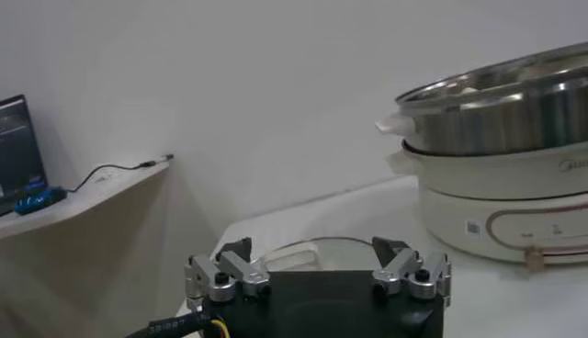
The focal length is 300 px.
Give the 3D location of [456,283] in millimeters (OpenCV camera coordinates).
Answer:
(196, 137, 369)

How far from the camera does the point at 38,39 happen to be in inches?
28.28

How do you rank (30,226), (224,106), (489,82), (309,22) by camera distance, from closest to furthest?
(30,226) → (489,82) → (309,22) → (224,106)

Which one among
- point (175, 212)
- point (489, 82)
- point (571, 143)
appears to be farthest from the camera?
point (175, 212)

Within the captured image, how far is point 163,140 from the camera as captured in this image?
2.510 feet

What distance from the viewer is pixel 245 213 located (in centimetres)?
80.4

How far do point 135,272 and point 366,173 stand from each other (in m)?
0.702

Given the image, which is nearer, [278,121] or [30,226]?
[30,226]

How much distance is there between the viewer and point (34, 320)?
90.2 centimetres

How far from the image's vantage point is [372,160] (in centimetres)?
76.3

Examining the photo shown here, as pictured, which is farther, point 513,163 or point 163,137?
point 163,137

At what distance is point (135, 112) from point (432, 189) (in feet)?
2.303

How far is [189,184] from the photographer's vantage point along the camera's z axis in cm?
79.0

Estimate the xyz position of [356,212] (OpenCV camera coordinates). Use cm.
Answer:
(12.7, 8.6, 64.1)

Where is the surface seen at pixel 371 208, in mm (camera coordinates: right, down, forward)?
(160, 77, 646)

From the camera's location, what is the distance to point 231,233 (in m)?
0.740

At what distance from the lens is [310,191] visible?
0.786 m

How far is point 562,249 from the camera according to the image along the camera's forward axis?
0.325 metres

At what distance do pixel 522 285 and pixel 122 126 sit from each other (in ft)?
2.794

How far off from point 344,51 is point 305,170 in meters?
0.298

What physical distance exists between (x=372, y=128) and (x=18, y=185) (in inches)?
35.26

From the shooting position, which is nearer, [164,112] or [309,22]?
[309,22]

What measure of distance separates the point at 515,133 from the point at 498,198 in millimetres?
78
